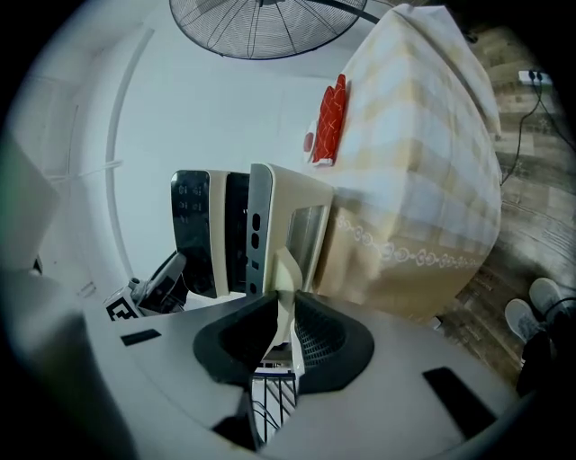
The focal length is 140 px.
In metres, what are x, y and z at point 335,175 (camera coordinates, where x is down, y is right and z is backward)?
(-0.090, 0.081, -0.220)

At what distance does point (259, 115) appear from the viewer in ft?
1.646

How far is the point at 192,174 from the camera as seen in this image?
6.27 inches

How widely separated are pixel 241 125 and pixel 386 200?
0.671 metres

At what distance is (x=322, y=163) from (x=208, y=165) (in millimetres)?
587

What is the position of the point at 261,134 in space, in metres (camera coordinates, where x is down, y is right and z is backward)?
(-0.420, -0.121, -0.534)

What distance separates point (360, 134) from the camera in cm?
14.4

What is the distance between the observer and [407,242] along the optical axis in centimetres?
9.8

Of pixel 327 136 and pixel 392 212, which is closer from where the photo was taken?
pixel 392 212

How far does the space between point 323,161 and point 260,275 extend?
21.5 cm

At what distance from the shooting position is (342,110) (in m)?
0.174

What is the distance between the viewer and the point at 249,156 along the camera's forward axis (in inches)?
22.37

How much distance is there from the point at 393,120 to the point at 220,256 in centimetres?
28.3

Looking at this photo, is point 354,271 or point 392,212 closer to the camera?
point 392,212

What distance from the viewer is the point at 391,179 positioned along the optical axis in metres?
0.102

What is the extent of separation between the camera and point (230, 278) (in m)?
0.236

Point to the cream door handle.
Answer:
(286, 287)

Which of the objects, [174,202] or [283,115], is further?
[283,115]
